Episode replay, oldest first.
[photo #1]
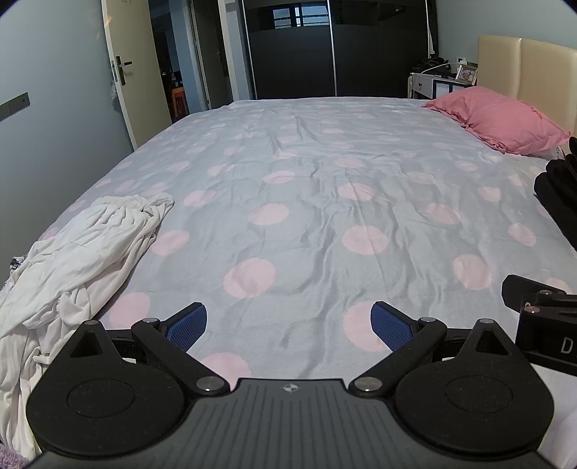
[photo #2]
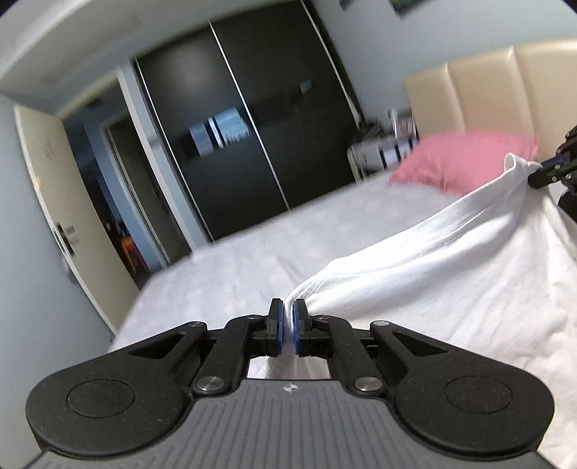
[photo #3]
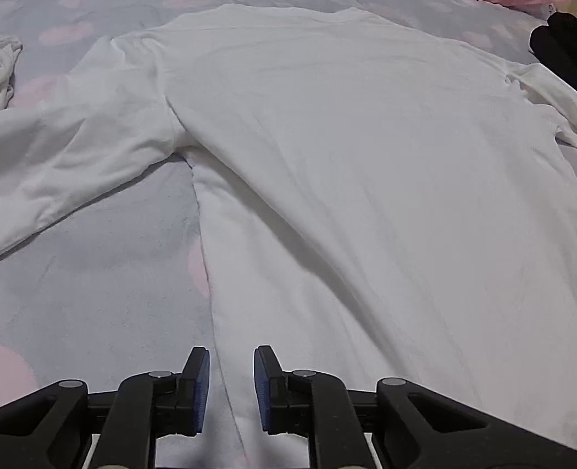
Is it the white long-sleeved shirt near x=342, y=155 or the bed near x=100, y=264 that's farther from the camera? The white long-sleeved shirt
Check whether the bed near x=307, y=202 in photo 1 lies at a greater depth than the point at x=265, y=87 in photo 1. No
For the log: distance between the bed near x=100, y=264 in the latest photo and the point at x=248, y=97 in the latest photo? 20.9 cm
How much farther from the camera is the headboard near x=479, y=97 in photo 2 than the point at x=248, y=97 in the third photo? 48.1 cm
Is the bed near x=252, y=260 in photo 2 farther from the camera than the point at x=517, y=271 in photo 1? Yes
